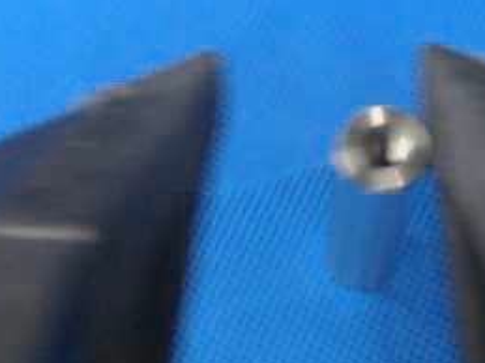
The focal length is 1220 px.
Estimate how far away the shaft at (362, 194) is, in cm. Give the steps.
Physical span ≈ 1.0 cm
Edge pixels: (333, 185), (406, 208)
Span in the image = sqrt((406 - 333)^2 + (208 - 185)^2) = 77 px
Depth = focal length * physical span / span in the image = 1220 * 1.0 / 77 = 15.8 cm
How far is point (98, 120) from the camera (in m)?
0.122
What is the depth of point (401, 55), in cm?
21.4
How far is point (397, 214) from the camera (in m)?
0.163
